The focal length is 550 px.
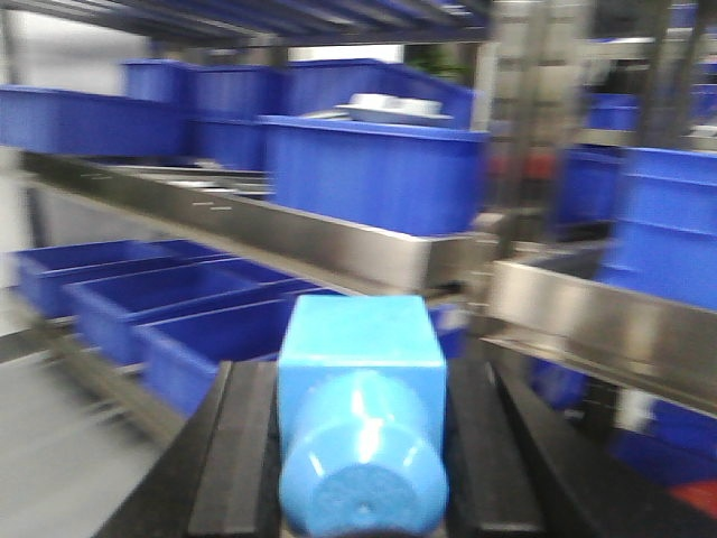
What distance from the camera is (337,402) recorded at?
0.317 feet

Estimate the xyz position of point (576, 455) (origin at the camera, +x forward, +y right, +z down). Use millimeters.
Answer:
(83, 32, 30)

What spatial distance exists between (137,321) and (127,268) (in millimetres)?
489

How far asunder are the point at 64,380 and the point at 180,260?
0.61m

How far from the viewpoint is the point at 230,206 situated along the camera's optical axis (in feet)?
3.31

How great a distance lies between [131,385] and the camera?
4.734 feet

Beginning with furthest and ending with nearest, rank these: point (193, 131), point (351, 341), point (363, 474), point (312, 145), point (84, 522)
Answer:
point (193, 131) → point (84, 522) → point (312, 145) → point (351, 341) → point (363, 474)

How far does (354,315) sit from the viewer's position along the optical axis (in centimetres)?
12.4

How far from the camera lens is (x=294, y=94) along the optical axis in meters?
1.58

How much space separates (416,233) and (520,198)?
150 mm

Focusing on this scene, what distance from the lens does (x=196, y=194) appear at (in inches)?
42.22

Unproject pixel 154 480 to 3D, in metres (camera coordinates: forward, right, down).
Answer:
(0.081, -0.029, 0.033)

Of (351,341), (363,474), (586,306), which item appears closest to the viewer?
(363,474)

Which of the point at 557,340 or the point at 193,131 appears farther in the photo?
the point at 193,131

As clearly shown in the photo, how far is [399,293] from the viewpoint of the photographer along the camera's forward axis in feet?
2.41

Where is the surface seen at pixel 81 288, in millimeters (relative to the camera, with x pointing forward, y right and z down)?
(1643, -810, 110)

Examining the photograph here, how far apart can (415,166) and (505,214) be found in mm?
142

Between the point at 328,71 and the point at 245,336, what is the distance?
78.1 cm

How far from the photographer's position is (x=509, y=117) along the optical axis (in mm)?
723

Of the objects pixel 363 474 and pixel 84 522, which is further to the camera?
pixel 84 522

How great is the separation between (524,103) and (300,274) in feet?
1.32

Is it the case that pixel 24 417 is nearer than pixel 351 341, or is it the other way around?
pixel 351 341

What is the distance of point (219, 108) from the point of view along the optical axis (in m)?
1.78
